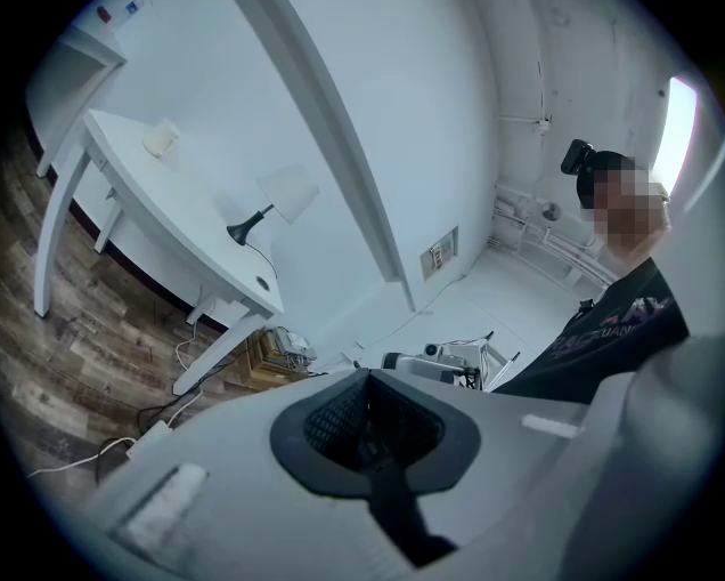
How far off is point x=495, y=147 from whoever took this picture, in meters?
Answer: 1.146 m.
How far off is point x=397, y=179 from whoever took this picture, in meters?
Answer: 0.934 m.
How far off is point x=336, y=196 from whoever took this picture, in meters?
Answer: 0.961 m.
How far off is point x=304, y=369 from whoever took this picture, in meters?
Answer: 1.295 m.
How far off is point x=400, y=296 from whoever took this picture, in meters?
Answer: 1.837 m.
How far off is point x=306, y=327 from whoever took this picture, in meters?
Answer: 1.461 m.
